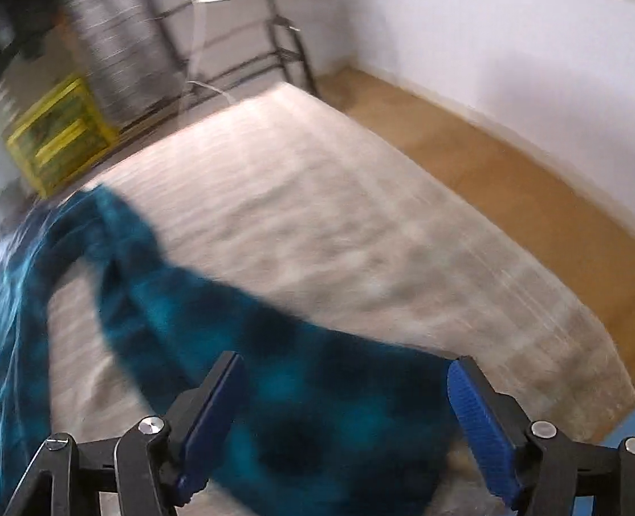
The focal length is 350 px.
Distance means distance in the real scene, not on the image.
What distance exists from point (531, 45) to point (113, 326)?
860 millimetres

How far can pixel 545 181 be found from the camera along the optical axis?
67.1cm

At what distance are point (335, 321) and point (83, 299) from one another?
0.899 feet

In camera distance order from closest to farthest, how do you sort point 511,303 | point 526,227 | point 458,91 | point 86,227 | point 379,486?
point 379,486 → point 511,303 → point 86,227 → point 526,227 → point 458,91

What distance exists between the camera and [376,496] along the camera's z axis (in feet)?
0.451

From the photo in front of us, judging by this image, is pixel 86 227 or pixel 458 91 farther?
pixel 458 91

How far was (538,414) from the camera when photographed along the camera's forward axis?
148mm

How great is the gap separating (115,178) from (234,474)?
21.44 inches

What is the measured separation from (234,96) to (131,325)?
1145 mm

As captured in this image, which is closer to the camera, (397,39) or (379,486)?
(379,486)

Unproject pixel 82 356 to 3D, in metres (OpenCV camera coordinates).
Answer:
(-0.214, 0.086, 0.257)

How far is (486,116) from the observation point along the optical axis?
0.837 m

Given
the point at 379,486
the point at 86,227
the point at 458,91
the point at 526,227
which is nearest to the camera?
the point at 379,486

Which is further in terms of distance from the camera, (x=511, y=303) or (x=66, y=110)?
(x=66, y=110)

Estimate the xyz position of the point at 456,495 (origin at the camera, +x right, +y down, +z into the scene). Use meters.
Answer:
(0.064, 0.114, 0.130)

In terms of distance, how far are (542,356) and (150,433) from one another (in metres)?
0.197

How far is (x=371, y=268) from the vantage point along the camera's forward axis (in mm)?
247

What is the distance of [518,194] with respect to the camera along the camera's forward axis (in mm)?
674

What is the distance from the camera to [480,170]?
2.491ft

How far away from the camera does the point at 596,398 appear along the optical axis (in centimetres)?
14.1

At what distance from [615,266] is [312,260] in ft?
1.966

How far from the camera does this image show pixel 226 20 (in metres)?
1.203

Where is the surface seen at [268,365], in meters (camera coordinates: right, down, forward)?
(-0.029, 0.062, 0.196)
